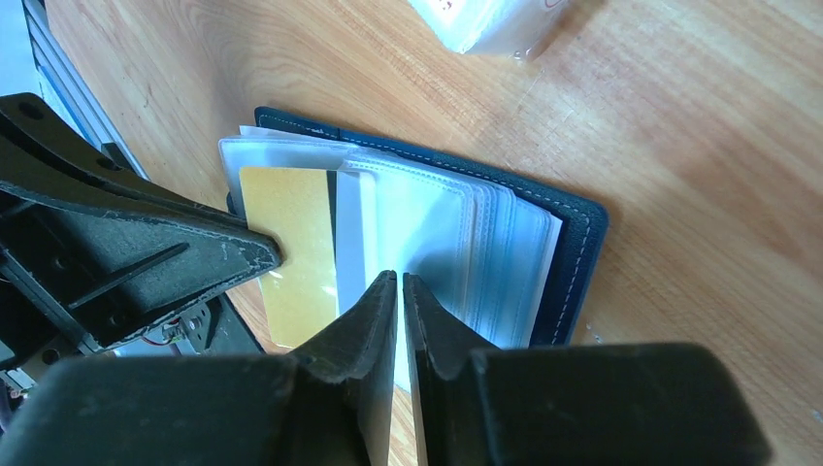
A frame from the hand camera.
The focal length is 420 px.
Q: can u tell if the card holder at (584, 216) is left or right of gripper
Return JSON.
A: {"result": "right"}
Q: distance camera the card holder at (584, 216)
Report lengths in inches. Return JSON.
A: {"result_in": 4.3}
